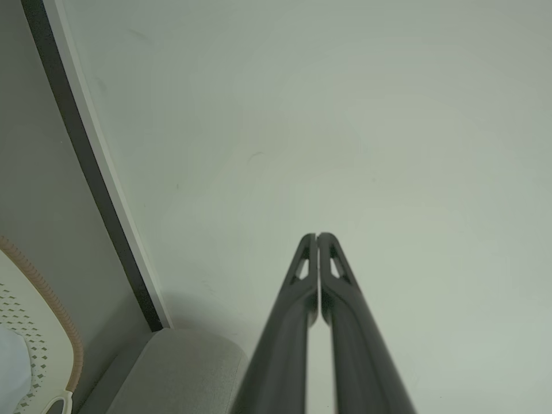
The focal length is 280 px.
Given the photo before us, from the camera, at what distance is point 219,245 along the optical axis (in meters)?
0.699

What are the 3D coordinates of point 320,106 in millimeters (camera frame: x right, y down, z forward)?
(83, -186, 524)

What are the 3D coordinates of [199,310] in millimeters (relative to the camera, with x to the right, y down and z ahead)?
(-212, 290, 808)

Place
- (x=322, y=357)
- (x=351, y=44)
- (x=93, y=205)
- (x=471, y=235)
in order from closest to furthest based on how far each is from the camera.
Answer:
1. (x=351, y=44)
2. (x=471, y=235)
3. (x=93, y=205)
4. (x=322, y=357)

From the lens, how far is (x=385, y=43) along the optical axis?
46.4 centimetres

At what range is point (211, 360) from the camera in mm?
662

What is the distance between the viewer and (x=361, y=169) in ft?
1.852

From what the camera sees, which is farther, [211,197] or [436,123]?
[211,197]

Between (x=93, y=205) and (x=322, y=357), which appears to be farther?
(x=322, y=357)

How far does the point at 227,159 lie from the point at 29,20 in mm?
398

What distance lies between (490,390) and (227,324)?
0.880 metres

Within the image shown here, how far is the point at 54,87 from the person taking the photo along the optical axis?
56.5 cm

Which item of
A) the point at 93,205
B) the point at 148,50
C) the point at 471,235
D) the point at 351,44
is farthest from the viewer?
the point at 93,205

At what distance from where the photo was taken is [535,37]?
1.373 ft

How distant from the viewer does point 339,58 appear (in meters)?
0.485

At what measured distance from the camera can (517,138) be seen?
489mm

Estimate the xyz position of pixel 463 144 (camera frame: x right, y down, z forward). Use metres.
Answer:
(0.364, -0.123, 0.511)

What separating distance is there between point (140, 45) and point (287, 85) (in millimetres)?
266

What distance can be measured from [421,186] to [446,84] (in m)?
0.196

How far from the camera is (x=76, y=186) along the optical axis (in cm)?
62.2

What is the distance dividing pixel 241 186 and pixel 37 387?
0.461 metres

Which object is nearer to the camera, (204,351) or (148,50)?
(148,50)

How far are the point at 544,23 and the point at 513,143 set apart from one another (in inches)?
7.93
